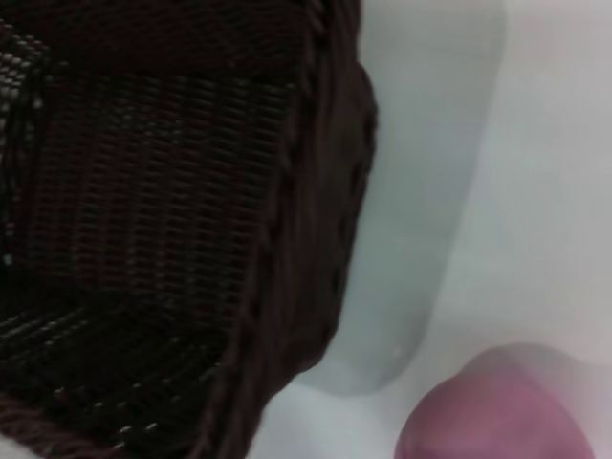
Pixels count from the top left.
The surface at (x=54, y=285) and the surface at (x=139, y=331): distance?
6.7cm.

The surface at (x=117, y=97) and the surface at (x=533, y=41): distance?
20.5cm.

The surface at (x=556, y=100) and the surface at (x=151, y=212): distance?
19.1cm.

Which is the more distant of the surface at (x=556, y=100) and the surface at (x=151, y=212)?
The surface at (x=151, y=212).

How far back from the lens is the surface at (x=533, y=41)?
23.6cm.

Depth to the surface at (x=117, y=97), please.
30.7cm.

